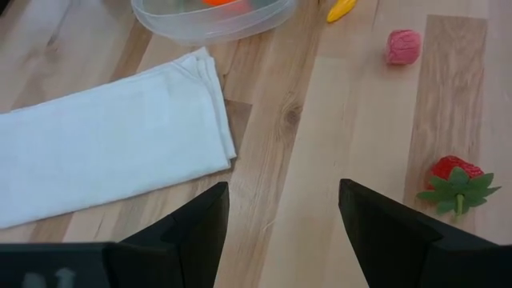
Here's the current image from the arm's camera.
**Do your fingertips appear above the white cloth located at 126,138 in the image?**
no

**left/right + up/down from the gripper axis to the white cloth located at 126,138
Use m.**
left 0.135 m, then down 0.021 m

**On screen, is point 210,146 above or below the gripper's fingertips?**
above

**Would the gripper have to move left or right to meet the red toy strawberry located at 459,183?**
right

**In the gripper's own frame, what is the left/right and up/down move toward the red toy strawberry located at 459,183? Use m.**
right 0.119 m, then down 0.023 m

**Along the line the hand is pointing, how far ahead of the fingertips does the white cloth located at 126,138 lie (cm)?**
13.4 cm

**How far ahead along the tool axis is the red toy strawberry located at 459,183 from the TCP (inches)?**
2.0 in

